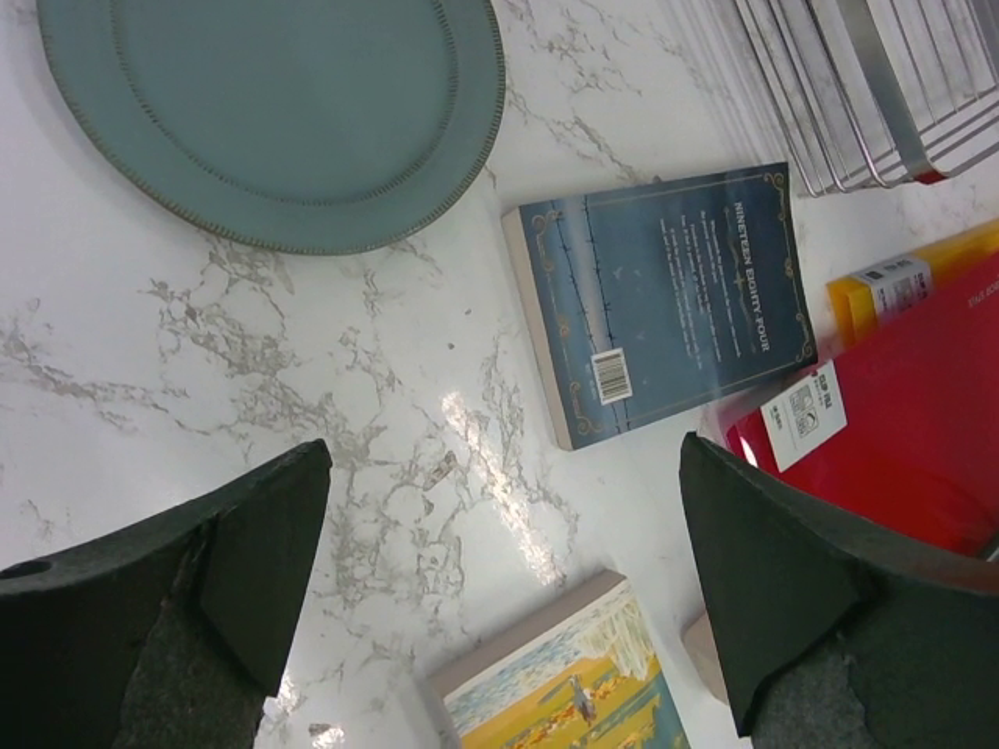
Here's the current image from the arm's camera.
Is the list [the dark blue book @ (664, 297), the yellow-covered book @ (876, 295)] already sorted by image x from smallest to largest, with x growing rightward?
yes

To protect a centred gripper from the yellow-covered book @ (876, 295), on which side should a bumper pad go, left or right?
right

